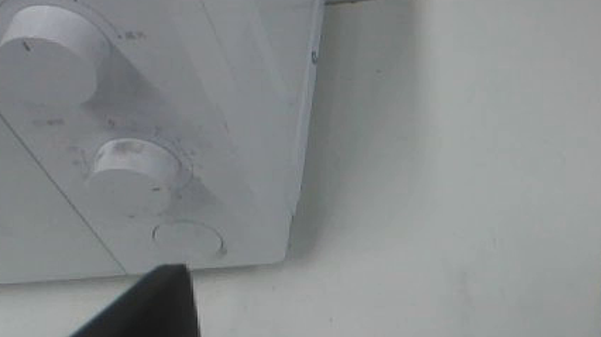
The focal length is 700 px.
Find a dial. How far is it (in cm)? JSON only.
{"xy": [51, 52], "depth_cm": 25.3}
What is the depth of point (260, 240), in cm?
36.5
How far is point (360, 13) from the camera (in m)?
0.56
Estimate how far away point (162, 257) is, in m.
0.38
